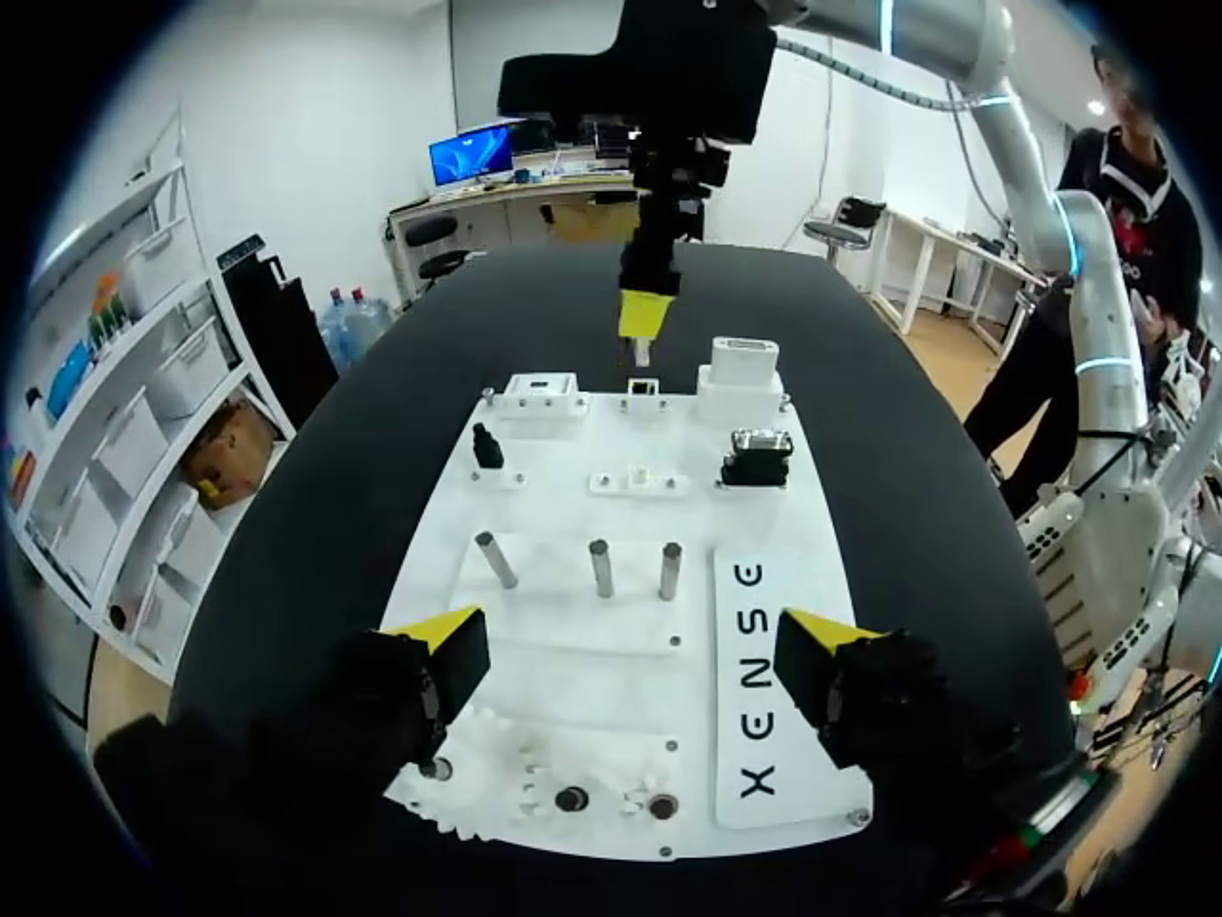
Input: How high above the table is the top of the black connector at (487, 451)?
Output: 4.7 cm
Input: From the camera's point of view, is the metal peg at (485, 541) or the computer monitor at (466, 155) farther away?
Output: the computer monitor
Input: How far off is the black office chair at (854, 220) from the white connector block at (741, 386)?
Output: 191.8 cm
